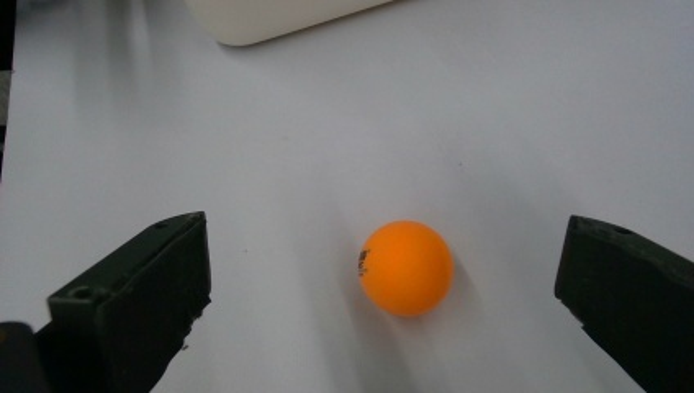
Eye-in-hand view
Work out how far pixel (161, 197) is from the camera's viewpoint. Answer in centimetres. Just the number.
20.3
depth of pixel (650, 375)
Answer in centimetres. Just the number.
6.9
is pixel (300, 61) more distant from the lens than pixel (585, 131)
Return a boolean.
True
Which one is less deep in the scene, pixel (203, 128) or pixel (398, 313)?
pixel (398, 313)
